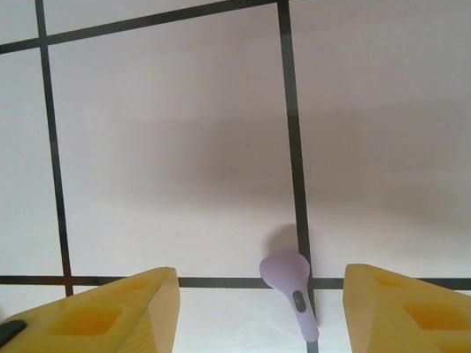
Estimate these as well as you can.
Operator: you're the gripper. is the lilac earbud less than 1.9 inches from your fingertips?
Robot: yes
